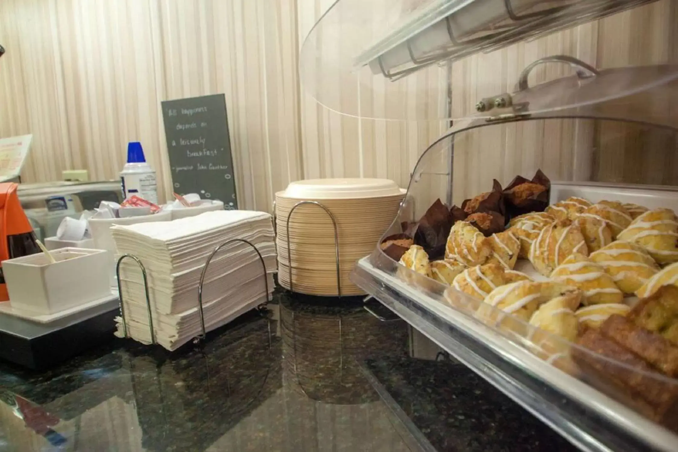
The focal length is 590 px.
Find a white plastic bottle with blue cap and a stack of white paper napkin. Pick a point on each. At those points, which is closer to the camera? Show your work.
White plastic bottle with blue cap: at (138, 175), depth ≈ 93.4 cm
Stack of white paper napkin: at (185, 270), depth ≈ 61.3 cm
Depths: 61.3 < 93.4
Closer: stack of white paper napkin
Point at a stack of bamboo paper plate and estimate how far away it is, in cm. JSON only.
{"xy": [317, 230], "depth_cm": 70.9}
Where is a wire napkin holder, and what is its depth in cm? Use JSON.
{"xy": [199, 289], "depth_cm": 62.8}
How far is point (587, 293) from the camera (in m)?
0.447
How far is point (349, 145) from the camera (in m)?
0.893
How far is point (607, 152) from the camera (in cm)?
63.7
